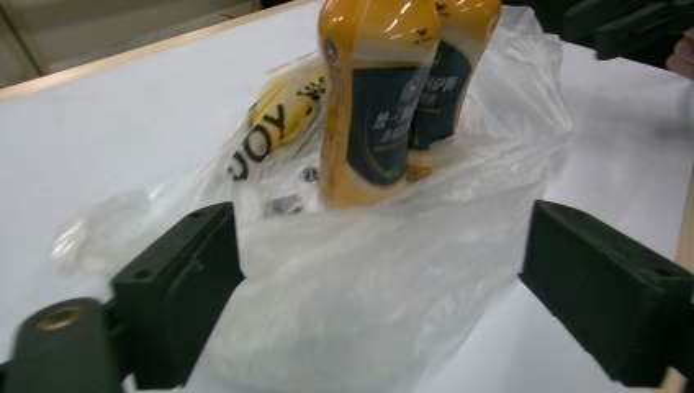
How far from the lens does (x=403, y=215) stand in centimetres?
25.0

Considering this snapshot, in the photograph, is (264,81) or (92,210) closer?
(92,210)

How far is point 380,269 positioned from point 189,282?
0.160m

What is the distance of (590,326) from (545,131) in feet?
1.000

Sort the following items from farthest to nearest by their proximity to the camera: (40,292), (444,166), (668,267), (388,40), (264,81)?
(264,81) > (444,166) > (40,292) > (388,40) > (668,267)

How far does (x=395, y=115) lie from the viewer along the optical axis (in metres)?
0.186

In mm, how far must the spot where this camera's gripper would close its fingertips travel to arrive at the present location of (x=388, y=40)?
87

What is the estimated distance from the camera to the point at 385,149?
0.662 feet

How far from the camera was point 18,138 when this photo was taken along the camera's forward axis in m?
0.285

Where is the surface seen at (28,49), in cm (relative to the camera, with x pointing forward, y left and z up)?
(117.1, 105.3, 48.5)

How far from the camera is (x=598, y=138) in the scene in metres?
0.328

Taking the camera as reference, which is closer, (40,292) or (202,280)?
(202,280)

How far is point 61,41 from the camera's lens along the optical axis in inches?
48.37

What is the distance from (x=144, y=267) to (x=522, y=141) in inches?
12.89

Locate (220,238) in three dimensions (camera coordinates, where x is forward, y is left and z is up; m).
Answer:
(0.086, 0.030, -0.010)

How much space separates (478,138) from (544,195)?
0.252 ft

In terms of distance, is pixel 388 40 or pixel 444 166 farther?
pixel 444 166

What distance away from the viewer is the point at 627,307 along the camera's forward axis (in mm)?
65

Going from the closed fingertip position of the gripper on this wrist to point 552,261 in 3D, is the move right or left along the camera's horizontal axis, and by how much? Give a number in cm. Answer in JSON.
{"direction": "right", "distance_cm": 3.9}

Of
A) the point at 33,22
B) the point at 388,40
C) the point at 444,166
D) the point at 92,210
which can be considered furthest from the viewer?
the point at 33,22

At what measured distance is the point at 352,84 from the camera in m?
0.172

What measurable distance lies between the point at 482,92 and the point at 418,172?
6.62 inches

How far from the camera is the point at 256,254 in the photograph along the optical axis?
22.2 cm

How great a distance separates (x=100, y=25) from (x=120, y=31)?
7.1 cm

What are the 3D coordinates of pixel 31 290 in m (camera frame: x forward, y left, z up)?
(0.198, 0.177, -0.053)

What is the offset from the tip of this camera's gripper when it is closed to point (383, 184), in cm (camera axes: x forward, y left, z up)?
(10.6, -1.3, 1.4)

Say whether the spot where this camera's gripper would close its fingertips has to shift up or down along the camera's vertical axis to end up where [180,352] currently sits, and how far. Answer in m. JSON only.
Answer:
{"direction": "down", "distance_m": 0.024}
